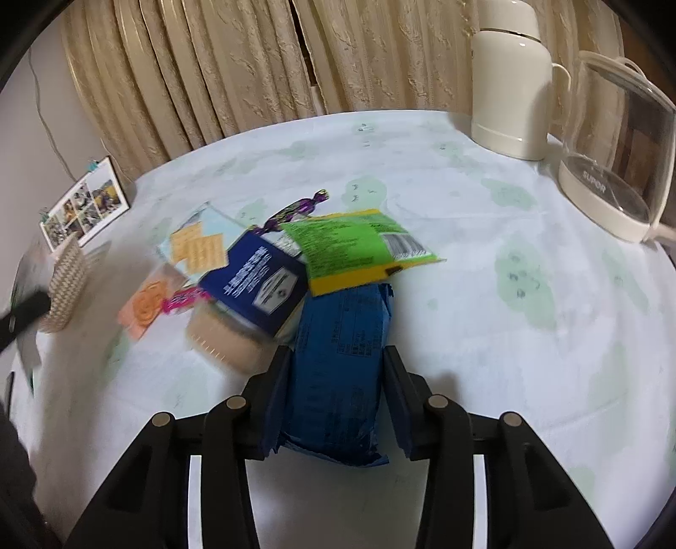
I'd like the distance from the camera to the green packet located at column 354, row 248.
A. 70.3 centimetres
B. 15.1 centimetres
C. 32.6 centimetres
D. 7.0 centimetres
B.
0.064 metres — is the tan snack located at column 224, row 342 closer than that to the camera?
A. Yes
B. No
B.
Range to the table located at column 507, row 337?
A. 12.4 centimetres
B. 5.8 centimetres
A.
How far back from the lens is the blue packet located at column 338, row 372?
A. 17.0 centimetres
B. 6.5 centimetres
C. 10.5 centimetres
C.
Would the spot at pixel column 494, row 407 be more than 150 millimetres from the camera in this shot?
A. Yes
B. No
B.
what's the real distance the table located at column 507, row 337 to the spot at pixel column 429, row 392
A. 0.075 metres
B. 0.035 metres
A.
